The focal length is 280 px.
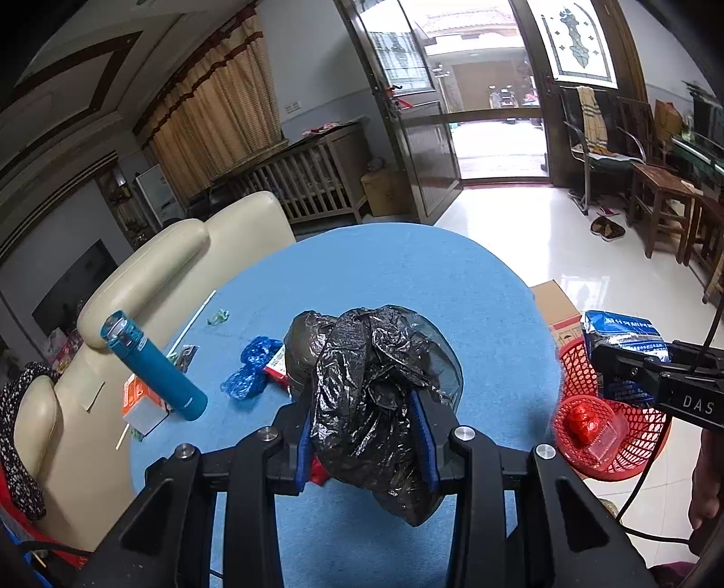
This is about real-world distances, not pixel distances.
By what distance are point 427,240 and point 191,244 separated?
0.682 m

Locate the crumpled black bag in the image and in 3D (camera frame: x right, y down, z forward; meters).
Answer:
(371, 397), at (0.004, 0.032, 0.099)

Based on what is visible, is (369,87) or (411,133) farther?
(369,87)

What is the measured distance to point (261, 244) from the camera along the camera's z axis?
3.194 feet

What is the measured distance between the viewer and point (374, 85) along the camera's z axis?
3.968 ft

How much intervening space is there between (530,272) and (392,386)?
4.874ft

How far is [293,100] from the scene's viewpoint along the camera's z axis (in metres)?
2.151

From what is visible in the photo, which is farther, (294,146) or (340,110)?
(340,110)

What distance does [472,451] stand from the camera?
0.217 ft

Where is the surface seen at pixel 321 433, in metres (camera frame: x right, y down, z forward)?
(-0.014, 0.043, 0.090)

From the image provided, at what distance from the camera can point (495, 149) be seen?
7.318 feet

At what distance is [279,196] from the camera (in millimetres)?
2317

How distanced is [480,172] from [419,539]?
2.958 meters

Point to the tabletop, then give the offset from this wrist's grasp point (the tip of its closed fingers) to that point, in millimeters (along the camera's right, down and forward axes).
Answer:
[407, 281], offset (85, -89, 378)

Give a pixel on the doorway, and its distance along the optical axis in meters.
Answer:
[493, 112], 1.780 meters

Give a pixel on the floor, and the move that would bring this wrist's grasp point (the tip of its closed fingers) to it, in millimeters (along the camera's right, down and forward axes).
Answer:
(521, 244), offset (983, -442, 1342)

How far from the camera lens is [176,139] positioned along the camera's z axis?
2752 mm

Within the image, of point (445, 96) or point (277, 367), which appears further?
point (445, 96)

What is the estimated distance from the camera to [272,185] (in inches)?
88.14

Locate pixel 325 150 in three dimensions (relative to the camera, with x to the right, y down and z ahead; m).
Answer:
(-0.265, -1.200, 1.830)

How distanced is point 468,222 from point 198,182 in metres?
3.666
